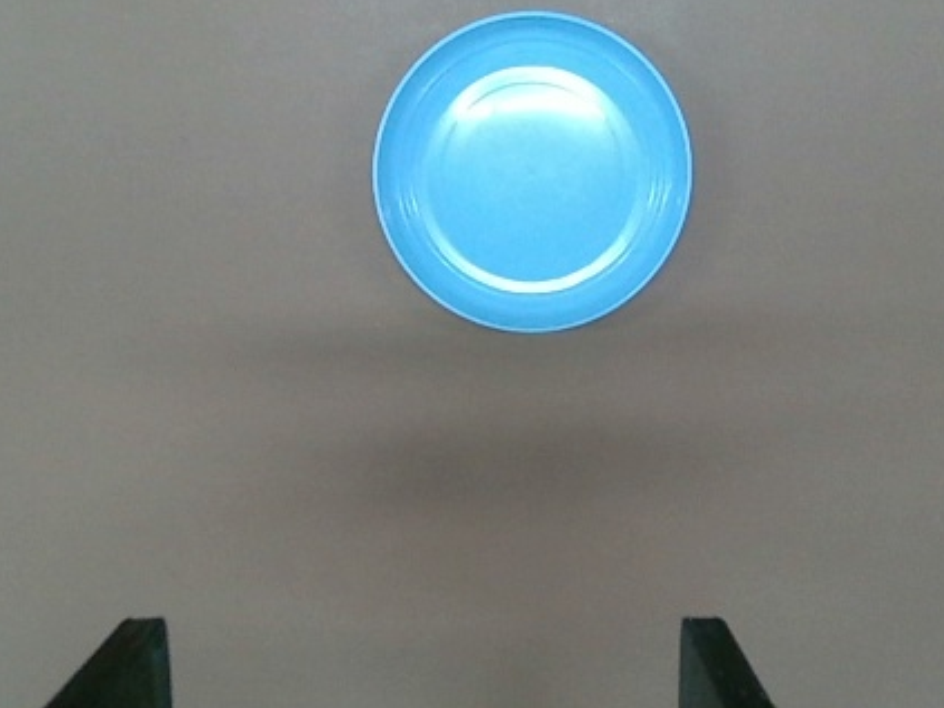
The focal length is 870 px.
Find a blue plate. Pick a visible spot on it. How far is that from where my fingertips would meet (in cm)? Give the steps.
Where the fingertips would meet: pixel (428, 636), depth ≈ 16.4 cm
Blue plate: pixel (532, 170), depth ≈ 55.4 cm
Ahead = object depth − fingertip depth = 55.4 − 16.4 = 39.0 cm
Right of the fingertips ≈ 4.2 cm
Down from the fingertips ≈ -15.0 cm
Straight-line distance = √(ahead² + right² + down²) = √(39.0² + 4.2² + (-15.0)²) = 42.0 cm
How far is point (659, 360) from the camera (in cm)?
57.8
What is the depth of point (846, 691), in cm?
61.3
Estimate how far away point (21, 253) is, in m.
0.586
